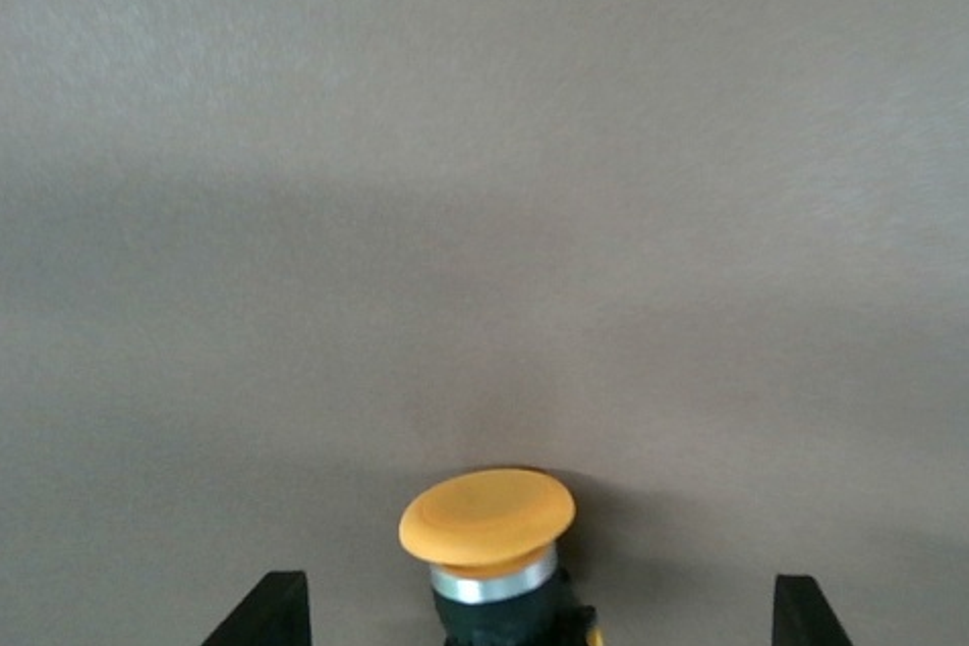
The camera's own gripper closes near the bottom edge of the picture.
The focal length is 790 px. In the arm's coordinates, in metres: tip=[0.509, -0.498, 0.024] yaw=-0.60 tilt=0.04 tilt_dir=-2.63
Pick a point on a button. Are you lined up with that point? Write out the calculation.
Button: pixel (501, 640)
Going straight down, the gripper lands at: (542, 608)
Gap right in the picture ≈ -0.009 m
Gap up in the picture ≈ -0.006 m
Picture right, in the arm's axes = (cos(yaw), sin(yaw)) = (cos(-0.60), sin(-0.60)) = (0.825, -0.565)
Picture up, in the arm's axes = (-sin(yaw), cos(yaw)) = (0.565, 0.825)
Move = gap right × picture right + gap up × picture up = -0.009 × (0.825, -0.565) + (-0.006) × (0.565, 0.825) = (-0.011, 0.000) m
Target = tip + move = (0.509, -0.498) + (-0.011, 0.000) = (0.498, -0.498) m
Length of the move = √((-0.011)² + 0.000²) = 0.011 m
Lined up (within 0.02 m)? 0.011 < 0.02, so yes
